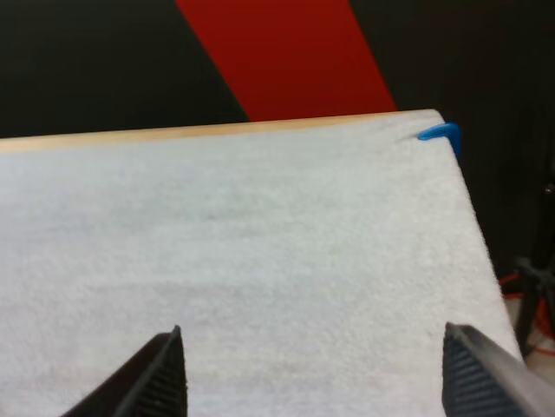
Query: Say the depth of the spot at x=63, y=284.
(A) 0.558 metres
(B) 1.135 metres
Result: A
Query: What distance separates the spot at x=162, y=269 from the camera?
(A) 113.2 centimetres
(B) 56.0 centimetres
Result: B
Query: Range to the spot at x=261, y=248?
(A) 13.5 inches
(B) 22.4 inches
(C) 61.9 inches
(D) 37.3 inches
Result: B
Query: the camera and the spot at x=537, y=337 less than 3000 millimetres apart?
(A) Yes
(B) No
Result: A
